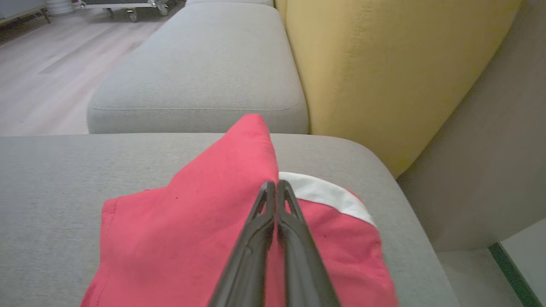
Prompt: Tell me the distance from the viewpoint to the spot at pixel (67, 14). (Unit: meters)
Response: 2.158 m.

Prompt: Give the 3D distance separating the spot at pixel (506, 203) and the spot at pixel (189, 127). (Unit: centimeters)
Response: 75.4 cm.

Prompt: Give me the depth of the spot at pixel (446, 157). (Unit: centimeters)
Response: 50.0 cm.

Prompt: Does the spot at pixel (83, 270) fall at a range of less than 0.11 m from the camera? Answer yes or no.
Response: No.

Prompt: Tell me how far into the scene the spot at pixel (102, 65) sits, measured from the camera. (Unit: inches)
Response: 52.6 in.

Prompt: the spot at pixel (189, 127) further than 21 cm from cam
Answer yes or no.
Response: Yes.

